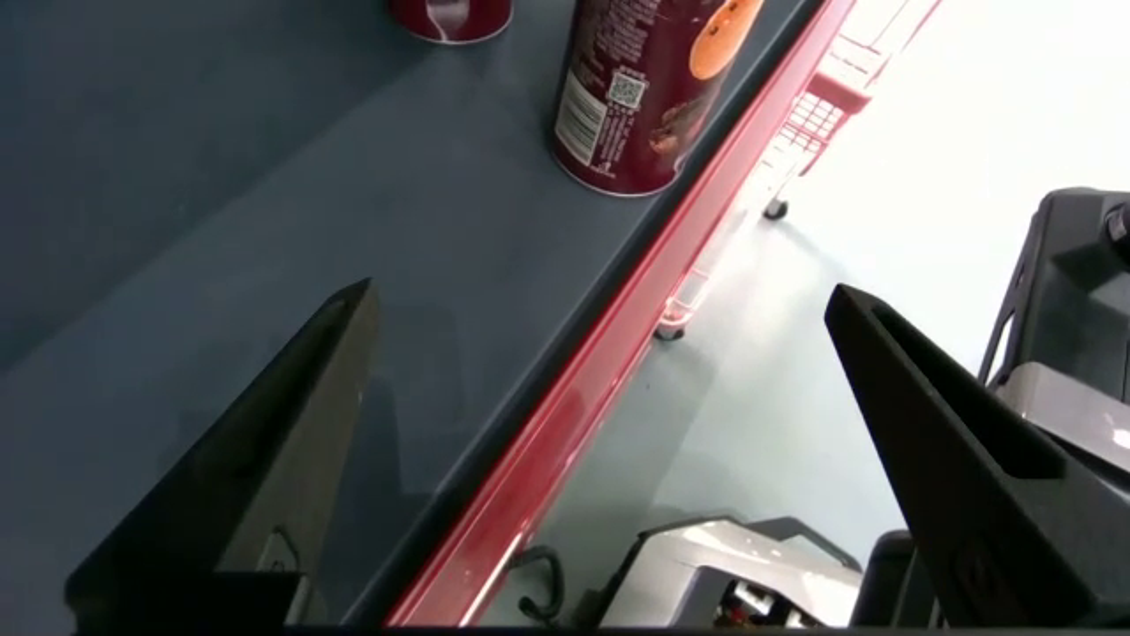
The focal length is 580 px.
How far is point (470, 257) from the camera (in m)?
0.234
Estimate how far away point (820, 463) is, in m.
1.293
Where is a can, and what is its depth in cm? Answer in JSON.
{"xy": [654, 52], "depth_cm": 19.9}
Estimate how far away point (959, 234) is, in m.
1.680
